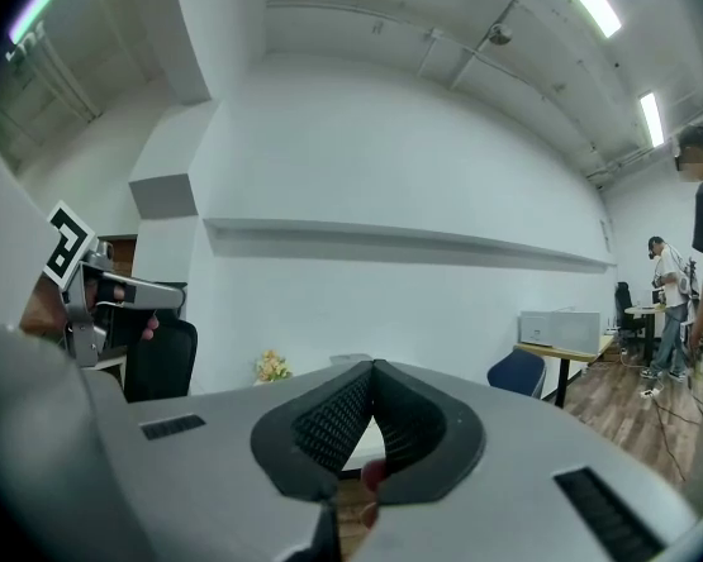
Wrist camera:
**Question:** Estimate depth: pixel 405,114. (in centimetres)
**Answer:** It's 101.3 cm away.

**Question:** Please report the distance between the lens and pixel 313,234. (in centimetres)
**Answer:** Looks like 101.0 cm.

**Question:** For this photo, is pixel 279,279 or pixel 253,198 closer to the camera?
**Answer:** I'd say pixel 253,198.

**Question:** What's the camera depth reading for pixel 528,144? (in centimetres)
**Answer:** Roughly 123.2 cm.

